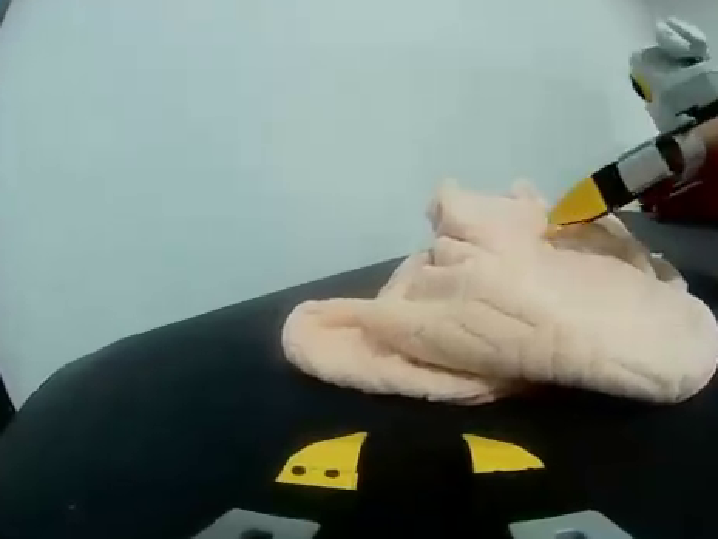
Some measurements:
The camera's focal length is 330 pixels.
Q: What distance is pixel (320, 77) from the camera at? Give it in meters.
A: approximately 0.450 meters
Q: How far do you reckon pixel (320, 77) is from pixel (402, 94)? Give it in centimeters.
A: approximately 14.3 centimeters
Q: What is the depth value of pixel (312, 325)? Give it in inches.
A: approximately 7.3 inches
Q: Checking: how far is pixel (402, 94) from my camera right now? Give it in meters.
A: approximately 0.498 meters
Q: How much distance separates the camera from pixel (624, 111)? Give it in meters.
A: approximately 0.730 meters
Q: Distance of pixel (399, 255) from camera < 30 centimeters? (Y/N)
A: N
